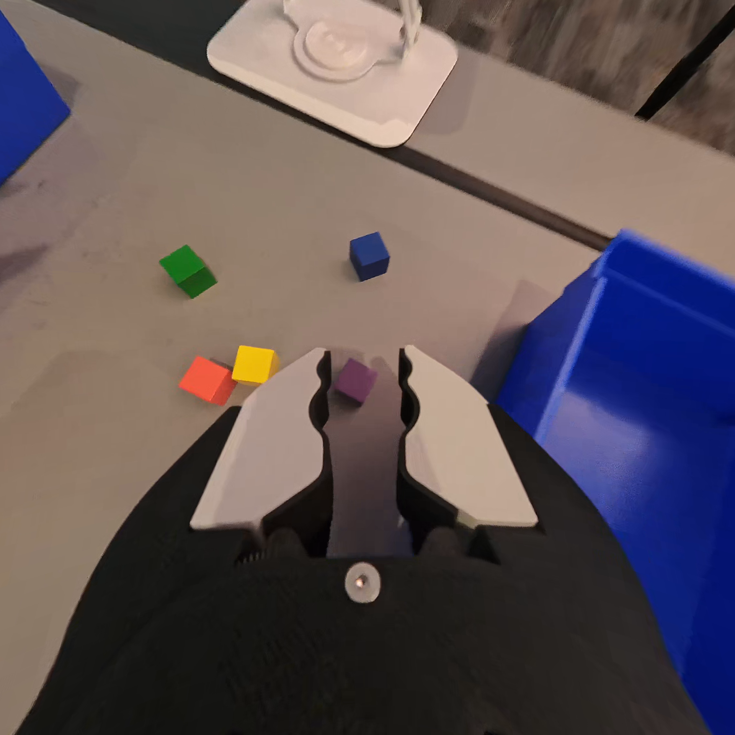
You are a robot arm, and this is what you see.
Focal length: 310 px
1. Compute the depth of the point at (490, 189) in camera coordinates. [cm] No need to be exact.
Estimated at 30 cm.
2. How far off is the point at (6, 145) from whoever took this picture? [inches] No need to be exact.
It's 10 in away.
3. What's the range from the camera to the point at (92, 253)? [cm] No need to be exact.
I'd estimate 26 cm.
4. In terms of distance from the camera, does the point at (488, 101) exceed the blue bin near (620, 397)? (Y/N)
Y
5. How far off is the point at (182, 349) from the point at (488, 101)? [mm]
Approximately 387 mm.
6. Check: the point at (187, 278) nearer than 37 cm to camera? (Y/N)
Y
